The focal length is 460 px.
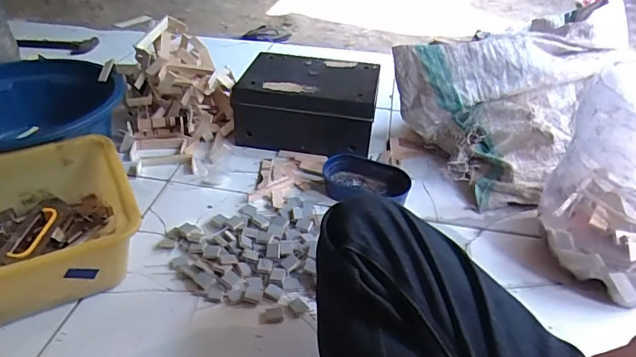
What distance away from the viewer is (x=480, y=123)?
0.876 metres

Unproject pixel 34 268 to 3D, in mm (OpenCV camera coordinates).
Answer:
(-337, 107, 540)

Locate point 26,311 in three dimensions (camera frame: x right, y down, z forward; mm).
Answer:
(-378, 173, 589)

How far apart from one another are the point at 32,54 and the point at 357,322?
4.342ft

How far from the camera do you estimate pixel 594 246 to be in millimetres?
643

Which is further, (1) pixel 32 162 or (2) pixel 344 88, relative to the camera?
(2) pixel 344 88

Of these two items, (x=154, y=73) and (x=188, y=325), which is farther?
(x=154, y=73)

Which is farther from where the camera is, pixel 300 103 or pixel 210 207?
pixel 300 103

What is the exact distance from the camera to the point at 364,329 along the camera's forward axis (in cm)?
44.4

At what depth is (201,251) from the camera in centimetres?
69.9

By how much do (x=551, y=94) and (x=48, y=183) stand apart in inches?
36.59

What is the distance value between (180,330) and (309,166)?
40.1 centimetres

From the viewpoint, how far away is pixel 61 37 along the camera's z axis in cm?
151.4

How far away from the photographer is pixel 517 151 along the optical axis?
865 millimetres

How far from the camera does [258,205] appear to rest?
811 mm

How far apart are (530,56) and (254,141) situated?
21.10 inches

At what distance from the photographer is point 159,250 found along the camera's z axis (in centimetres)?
70.9

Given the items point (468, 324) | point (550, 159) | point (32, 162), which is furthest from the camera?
point (550, 159)

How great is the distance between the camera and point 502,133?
0.860m

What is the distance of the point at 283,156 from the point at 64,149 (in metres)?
0.392

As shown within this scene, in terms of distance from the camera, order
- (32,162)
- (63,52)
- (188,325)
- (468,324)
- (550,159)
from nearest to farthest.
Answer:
(468,324) → (188,325) → (32,162) → (550,159) → (63,52)

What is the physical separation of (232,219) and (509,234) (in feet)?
1.517

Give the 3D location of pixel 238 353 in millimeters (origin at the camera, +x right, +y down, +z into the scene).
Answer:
(-99, 217, 577)
